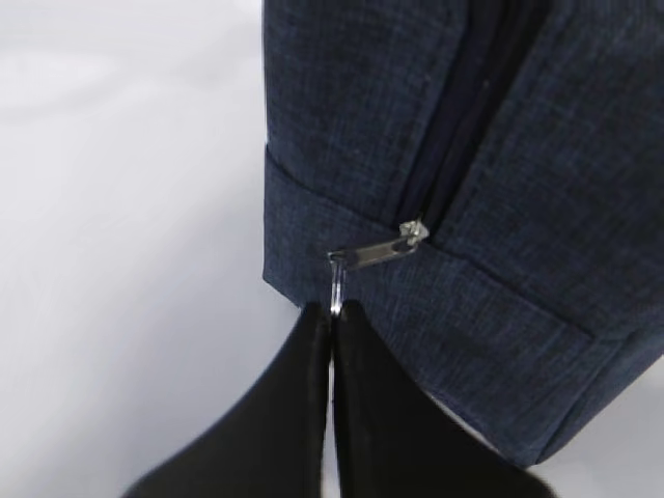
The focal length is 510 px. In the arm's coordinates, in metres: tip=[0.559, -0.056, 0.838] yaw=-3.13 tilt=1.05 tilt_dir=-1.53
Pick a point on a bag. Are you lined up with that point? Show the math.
Bag: pixel (497, 186)
Going straight down, the gripper lands at: (337, 430)
Offset right in the picture: about 0.035 m
Offset up in the picture: about 0.015 m
Picture right, in the arm's axes = (cos(yaw), sin(yaw)) = (cos(-3.13), sin(-3.13)) = (-1.000, -0.012)
Picture up, in the arm's axes = (-sin(yaw), cos(yaw)) = (0.012, -1.000)
Move = offset right * picture right + offset up * picture up = 0.035 * (-1.000, -0.012) + 0.015 * (0.012, -1.000) = (-0.035, -0.015) m
New position = tip + move = (0.559, -0.056) + (-0.035, -0.015) = (0.524, -0.071) m
Distance to move = sqrt((-0.035)^2 + (-0.015)^2) = 0.038 m
Lined up (within 0.02 m)? 0.038 >= 0.02, so no
